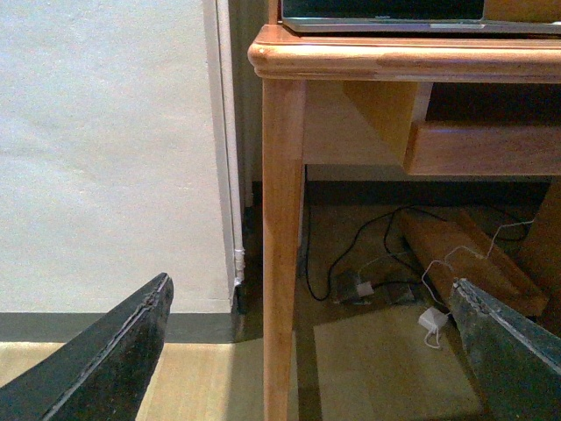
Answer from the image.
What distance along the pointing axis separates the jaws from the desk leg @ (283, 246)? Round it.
About 24 cm, forward only.
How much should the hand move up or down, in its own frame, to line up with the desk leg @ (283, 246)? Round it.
It's 15 cm down.
